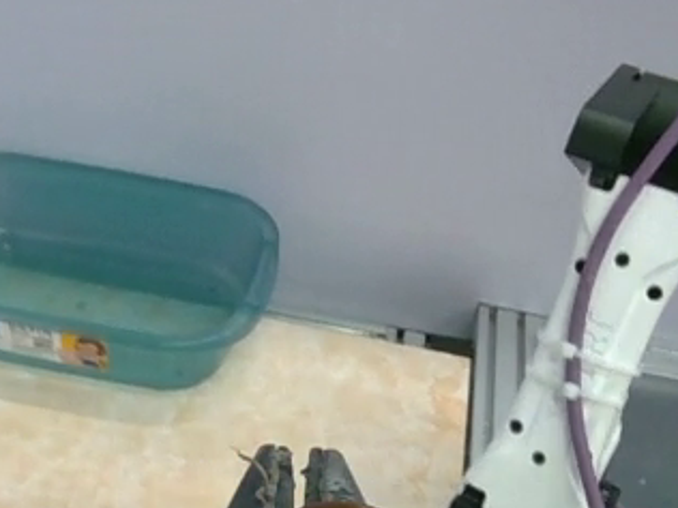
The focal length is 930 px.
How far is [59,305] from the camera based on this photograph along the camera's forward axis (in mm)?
912

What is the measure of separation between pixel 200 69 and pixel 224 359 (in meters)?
0.274

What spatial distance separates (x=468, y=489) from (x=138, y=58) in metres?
0.584

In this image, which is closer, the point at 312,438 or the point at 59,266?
the point at 312,438

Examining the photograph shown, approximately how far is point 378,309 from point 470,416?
19.7cm

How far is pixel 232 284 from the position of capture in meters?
0.953

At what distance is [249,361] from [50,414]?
0.193m

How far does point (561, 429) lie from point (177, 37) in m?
0.574

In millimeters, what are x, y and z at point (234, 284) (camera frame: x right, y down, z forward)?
(-108, 32, 950)

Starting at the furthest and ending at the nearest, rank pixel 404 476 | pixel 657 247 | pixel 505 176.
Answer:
1. pixel 505 176
2. pixel 404 476
3. pixel 657 247

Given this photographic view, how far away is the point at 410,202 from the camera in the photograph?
3.091ft

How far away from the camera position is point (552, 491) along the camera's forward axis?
447 millimetres

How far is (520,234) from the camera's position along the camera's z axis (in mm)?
948

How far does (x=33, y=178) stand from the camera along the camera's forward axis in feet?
3.179

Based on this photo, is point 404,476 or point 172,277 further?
point 172,277

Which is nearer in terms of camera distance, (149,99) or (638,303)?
(638,303)

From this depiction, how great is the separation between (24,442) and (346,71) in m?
0.439

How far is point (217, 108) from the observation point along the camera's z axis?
0.911m

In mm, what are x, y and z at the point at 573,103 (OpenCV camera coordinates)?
(210, -133, 862)

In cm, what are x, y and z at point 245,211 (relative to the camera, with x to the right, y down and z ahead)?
(-9.5, -4.1, 94.2)

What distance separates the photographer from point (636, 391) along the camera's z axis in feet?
3.011

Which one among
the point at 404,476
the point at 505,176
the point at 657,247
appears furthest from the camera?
the point at 505,176

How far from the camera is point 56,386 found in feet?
2.705
